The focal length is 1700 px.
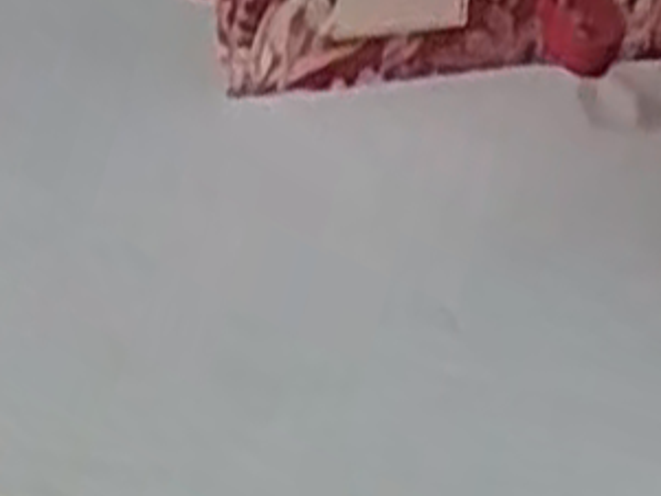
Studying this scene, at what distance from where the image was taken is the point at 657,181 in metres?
0.502

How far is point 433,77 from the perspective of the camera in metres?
0.575

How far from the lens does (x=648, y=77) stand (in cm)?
55.0

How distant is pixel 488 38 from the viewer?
1.849ft

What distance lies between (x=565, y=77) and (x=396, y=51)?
6.0 centimetres

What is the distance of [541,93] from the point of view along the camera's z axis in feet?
1.789

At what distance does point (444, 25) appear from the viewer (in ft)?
1.815

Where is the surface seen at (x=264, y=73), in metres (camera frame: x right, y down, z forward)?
(-0.022, -0.058, 0.561)

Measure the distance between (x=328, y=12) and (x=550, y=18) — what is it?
74mm

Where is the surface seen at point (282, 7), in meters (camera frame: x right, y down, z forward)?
(-0.016, -0.078, 0.550)

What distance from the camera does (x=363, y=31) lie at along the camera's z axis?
557 millimetres

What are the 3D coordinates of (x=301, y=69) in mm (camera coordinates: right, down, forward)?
(-9, -59, 564)

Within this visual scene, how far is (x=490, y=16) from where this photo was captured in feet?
1.842

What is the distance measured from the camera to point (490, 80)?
557 mm
